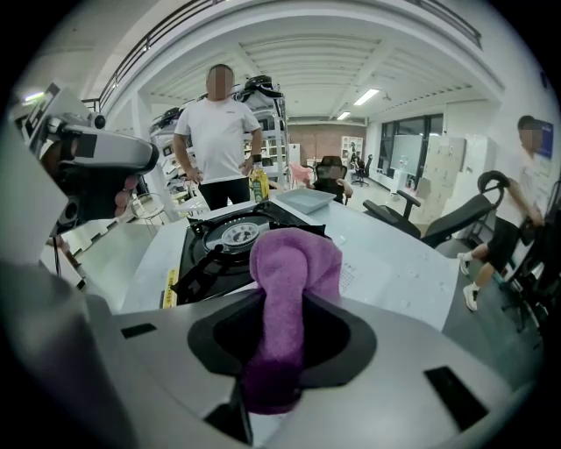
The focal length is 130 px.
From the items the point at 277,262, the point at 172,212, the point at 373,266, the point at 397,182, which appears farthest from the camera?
the point at 397,182

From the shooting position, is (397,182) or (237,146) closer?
(237,146)

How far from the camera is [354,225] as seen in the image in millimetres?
364

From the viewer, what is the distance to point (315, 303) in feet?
0.236

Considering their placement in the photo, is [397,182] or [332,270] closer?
[332,270]

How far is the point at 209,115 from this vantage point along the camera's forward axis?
0.667m

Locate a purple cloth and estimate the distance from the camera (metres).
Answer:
[288,288], 0.080 metres

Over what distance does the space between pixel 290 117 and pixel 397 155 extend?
444.4cm

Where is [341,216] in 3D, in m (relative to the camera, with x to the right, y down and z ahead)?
(0.188, -0.031, 0.419)

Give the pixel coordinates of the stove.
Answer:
[227, 238]

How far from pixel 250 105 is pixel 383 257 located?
6.572ft

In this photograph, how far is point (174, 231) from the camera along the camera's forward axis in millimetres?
415

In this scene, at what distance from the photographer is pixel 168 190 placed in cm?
161.6

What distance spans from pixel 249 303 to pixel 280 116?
1450mm

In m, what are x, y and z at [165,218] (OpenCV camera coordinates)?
(-1.988, -0.113, 1.757)

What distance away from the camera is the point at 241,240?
215 millimetres

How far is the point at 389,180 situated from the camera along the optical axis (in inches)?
147.70

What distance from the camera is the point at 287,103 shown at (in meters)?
3.409

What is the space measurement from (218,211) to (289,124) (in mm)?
6134
